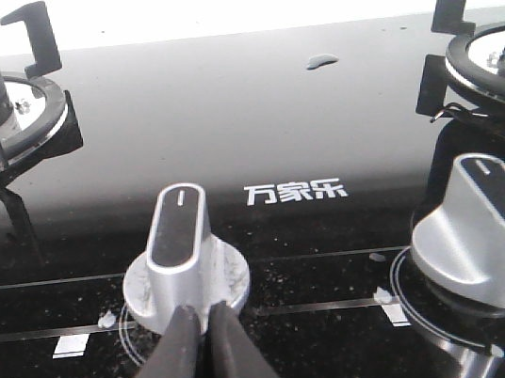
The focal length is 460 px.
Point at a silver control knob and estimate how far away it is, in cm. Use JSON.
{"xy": [187, 267], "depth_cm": 13.5}
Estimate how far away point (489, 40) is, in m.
0.345
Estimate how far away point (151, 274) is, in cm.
13.8
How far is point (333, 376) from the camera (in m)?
0.147
